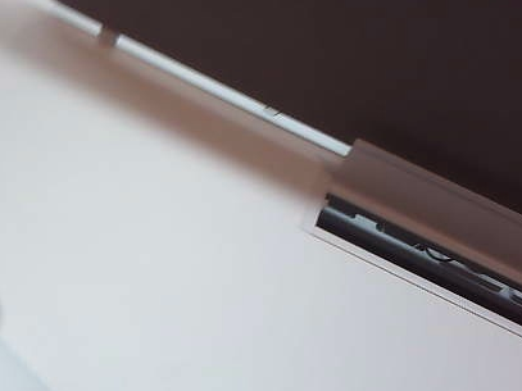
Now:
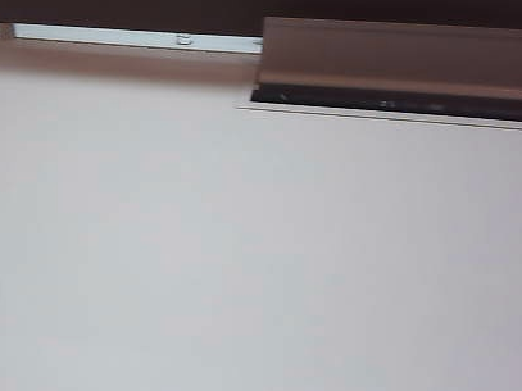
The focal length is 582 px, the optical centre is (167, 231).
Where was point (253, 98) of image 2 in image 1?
[319, 221]
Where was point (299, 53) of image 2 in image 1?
[377, 184]
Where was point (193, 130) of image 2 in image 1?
[259, 251]
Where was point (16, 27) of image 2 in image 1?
[120, 37]
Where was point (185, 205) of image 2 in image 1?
[235, 358]
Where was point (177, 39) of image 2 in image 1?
[266, 109]
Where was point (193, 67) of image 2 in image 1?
[275, 154]
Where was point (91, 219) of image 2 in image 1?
[153, 351]
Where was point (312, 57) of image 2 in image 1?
[387, 192]
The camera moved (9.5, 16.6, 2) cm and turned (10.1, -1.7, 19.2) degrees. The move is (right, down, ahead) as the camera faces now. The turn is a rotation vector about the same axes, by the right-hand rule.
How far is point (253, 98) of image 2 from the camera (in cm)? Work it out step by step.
Same point in image 1: (319, 221)
Lens distortion: small
Corrected for the turn = (319, 221) rotated by (-10.1, 1.7, -19.2) degrees = (343, 269)
Shift in y = 269 − 98 = 171 px
Pixels from centre = 269 − 231 = 38 px
Depth = (focal length × move down − pixels from centre × move ahead) ÷ shift = (582 × 16.6 − 38 × 2) ÷ 171 = (9661.2 − 76) ÷ 171 = 9585.2 ÷ 171 = 56.1 cm
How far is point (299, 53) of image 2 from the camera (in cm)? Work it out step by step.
Same point in image 1: (377, 184)
Lens distortion: small
Corrected for the turn = (377, 184) rotated by (-10.1, 1.7, -19.2) degrees = (384, 215)
Shift in y = 215 − 53 = 162 px
Pixels from centre = 215 − 231 = -16 px
Depth = (focal length × move down − pixels from centre × move ahead) ÷ shift = (582 × 16.6 − (-16) × 2) ÷ 162 = (9661.2 − (-32)) ÷ 162 = 9693.2 ÷ 162 = 59.8 cm
